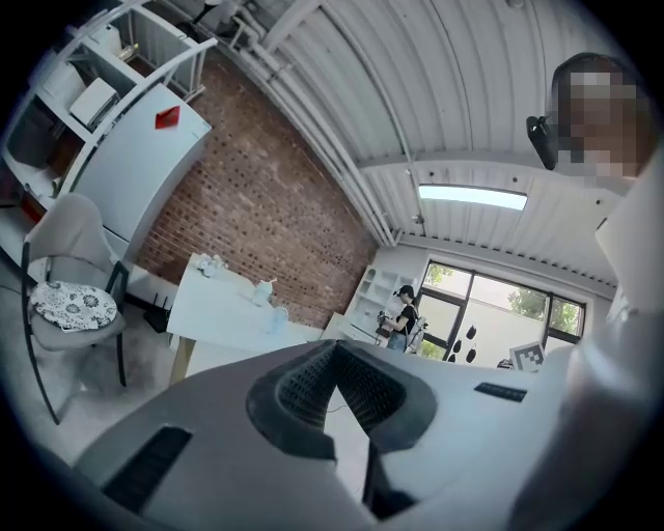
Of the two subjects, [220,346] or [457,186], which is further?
[457,186]

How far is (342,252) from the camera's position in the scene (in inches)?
109.61

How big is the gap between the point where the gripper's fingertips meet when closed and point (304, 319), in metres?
2.582

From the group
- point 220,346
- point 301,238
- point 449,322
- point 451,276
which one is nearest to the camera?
point 220,346

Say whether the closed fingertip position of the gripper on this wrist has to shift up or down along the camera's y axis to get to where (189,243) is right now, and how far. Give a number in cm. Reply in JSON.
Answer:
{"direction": "up", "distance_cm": 23.3}

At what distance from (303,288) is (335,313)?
2.964 ft

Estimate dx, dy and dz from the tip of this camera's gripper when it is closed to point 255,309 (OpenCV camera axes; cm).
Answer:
(-46.9, 22.2, 71.9)

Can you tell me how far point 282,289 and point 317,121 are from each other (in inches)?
82.50

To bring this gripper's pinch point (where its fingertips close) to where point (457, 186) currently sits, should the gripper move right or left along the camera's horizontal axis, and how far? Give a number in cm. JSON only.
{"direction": "right", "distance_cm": 130.9}

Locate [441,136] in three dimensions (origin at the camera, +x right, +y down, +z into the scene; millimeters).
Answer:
(1160, -1381, 1239)

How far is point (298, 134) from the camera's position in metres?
1.640

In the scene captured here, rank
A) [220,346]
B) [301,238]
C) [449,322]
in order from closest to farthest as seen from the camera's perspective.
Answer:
[220,346] → [301,238] → [449,322]

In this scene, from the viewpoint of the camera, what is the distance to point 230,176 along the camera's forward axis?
1.287 meters

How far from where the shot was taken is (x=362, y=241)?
3146 mm

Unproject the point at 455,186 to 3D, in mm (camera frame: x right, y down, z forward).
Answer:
(1310, -828, 1358)

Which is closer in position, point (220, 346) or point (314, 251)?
point (220, 346)

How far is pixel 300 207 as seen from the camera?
196.7 centimetres

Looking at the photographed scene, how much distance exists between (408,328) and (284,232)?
191.2 centimetres

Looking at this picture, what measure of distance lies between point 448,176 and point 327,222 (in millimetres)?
1825

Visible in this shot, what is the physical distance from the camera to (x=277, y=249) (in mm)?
1877

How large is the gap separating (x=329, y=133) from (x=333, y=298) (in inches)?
100.87

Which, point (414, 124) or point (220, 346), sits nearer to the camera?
point (220, 346)

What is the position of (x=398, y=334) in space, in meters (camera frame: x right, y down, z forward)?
(0.769, 0.880, 1.726)

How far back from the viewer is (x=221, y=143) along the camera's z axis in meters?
1.109

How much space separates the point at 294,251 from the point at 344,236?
3.371ft

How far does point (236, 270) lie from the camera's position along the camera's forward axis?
155.9 centimetres

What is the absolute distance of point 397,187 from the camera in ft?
7.493
